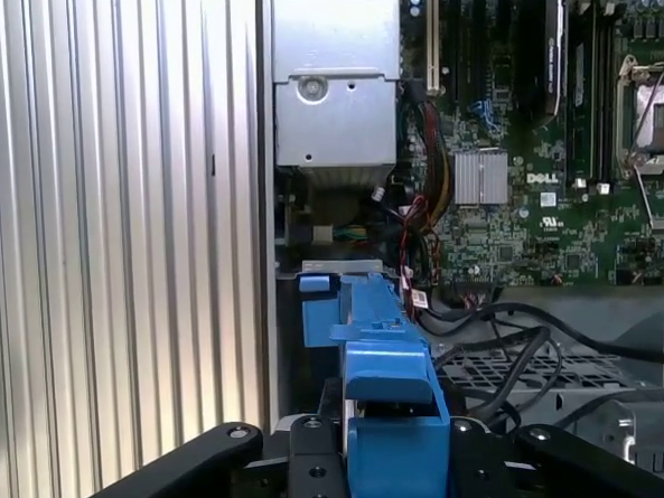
By my estimate, the surface at (x=111, y=181) is 0.395 m from the camera.
Of the surface at (x=441, y=421) and the surface at (x=291, y=50), the one sitting further away is the surface at (x=291, y=50).
From the viewpoint of this photo, the surface at (x=498, y=281) is 0.376 m away.
The camera is separated from the surface at (x=530, y=132) by 0.372 m.
By my estimate, the surface at (x=405, y=26) is 0.365 m from the camera.
Seen from the camera, the surface at (x=385, y=190) lies at a depth of 0.353 m.
The segment joining the surface at (x=530, y=132) and the surface at (x=405, y=26) has a length of 0.136 m.
